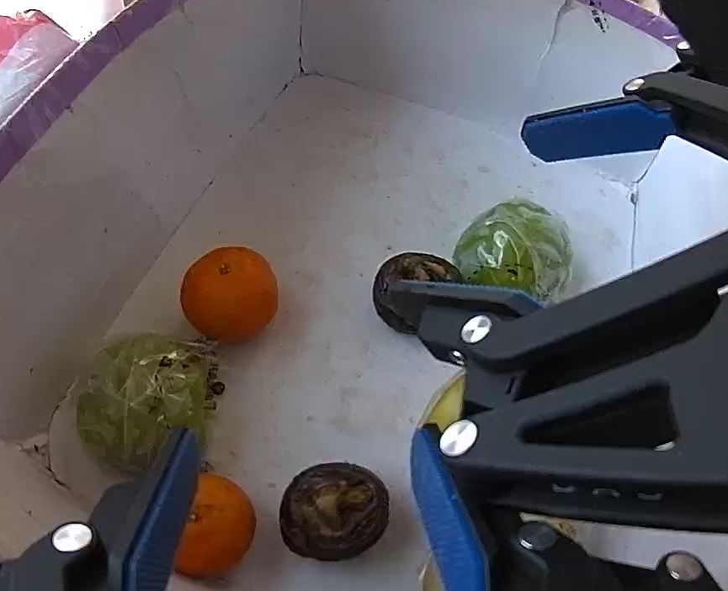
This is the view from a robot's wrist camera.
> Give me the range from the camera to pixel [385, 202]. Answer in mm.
~274 mm
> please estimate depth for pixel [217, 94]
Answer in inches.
~9.7 in
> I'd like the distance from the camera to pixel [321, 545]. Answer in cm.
~16.7 cm
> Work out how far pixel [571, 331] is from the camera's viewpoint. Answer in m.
~0.088 m
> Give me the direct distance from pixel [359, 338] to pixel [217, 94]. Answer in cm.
~14.3 cm
